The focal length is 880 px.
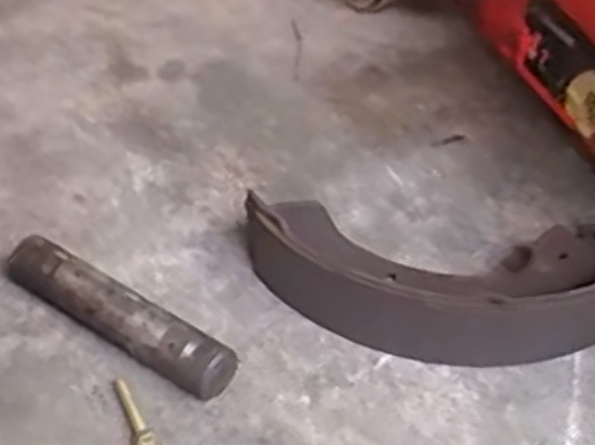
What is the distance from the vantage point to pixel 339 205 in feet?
1.619

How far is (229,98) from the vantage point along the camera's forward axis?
1.886 feet

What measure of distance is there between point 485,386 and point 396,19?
34.6 cm

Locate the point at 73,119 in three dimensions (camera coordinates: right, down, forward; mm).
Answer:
(-140, -64, 551)

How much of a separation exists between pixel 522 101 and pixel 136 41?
0.876ft

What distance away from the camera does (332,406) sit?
386 mm

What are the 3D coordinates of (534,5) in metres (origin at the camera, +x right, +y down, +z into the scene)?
(0.144, -0.132, 0.548)

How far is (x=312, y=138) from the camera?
0.543 meters

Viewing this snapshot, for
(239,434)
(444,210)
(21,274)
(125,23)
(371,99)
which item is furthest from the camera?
(125,23)

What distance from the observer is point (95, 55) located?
24.08 inches

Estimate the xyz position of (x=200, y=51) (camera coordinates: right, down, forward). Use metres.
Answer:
(-0.068, -0.119, 0.616)

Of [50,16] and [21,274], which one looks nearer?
[21,274]

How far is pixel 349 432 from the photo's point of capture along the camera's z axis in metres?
0.376

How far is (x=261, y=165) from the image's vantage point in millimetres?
517

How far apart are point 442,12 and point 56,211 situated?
327 millimetres

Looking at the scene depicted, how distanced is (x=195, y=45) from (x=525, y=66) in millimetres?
223

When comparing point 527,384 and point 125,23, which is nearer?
point 527,384

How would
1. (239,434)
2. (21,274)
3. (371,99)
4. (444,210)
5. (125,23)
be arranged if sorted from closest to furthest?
(239,434) < (21,274) < (444,210) < (371,99) < (125,23)

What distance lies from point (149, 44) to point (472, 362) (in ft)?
1.121

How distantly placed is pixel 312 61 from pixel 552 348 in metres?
0.291

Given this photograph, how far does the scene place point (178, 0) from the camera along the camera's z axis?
2.201ft

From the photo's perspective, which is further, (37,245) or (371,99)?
(371,99)

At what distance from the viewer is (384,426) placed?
0.379m
